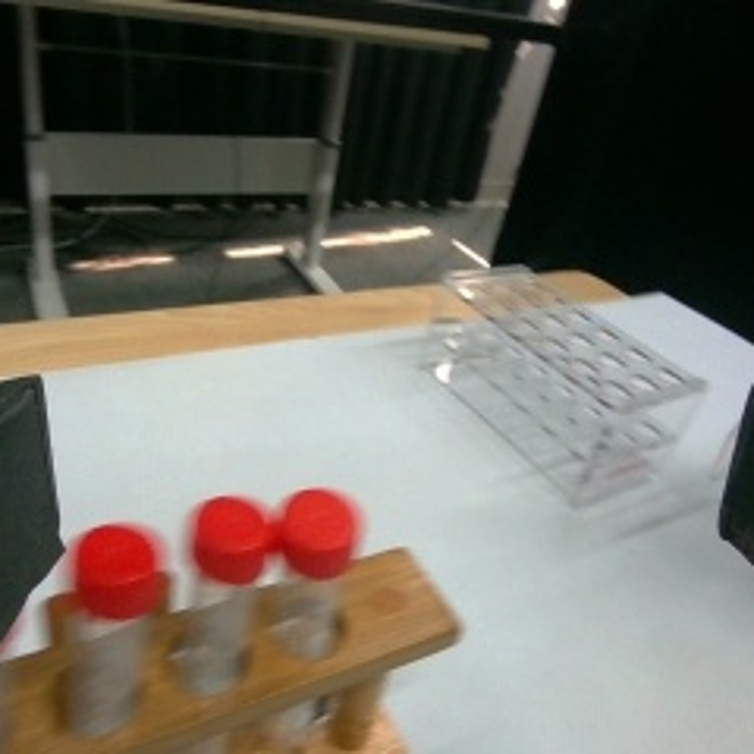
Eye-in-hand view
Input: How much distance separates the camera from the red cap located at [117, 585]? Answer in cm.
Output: 14.2 centimeters.
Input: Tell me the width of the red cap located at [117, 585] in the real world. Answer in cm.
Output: 1.6 centimeters.
